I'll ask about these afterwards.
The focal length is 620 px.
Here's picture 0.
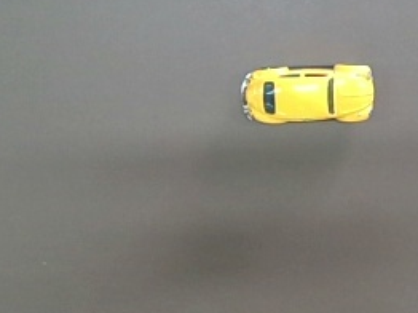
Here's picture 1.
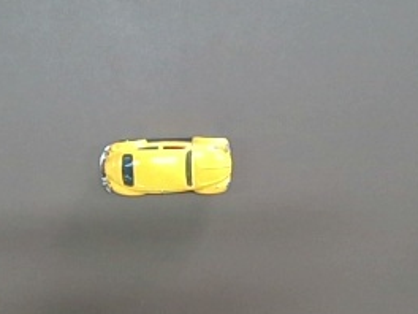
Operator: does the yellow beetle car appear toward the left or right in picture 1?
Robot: left
